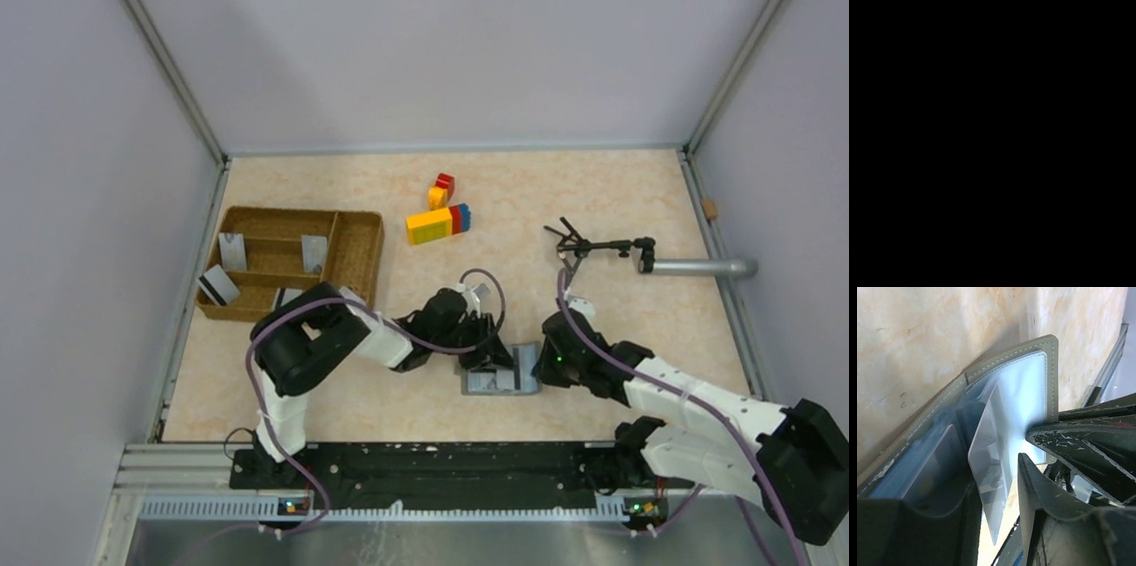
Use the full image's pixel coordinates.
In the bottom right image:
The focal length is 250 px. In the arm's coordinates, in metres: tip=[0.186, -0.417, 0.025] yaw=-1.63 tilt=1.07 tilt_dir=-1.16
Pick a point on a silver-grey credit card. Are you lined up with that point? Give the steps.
Silver-grey credit card: pixel (990, 455)
Where the gripper would land, going straight down: (1001, 459)
Error right in the image: about -0.018 m
Error up in the image: about 0.014 m
Image right, in the arm's axes = (cos(yaw), sin(yaw)) = (cos(-1.63), sin(-1.63)) = (-0.059, -0.998)
Image up, in the arm's axes = (-sin(yaw), cos(yaw)) = (0.998, -0.059)
Move = error right * image right + error up * image up = -0.018 * (-0.059, -0.998) + 0.014 * (0.998, -0.059) = (0.015, 0.017) m
Goal = tip + move = (0.186, -0.417) + (0.015, 0.017) = (0.201, -0.400) m
Distance to move = sqrt(0.015^2 + 0.017^2) = 0.023 m
Lined up (within 0.02 m)? 0.023 >= 0.02, so no
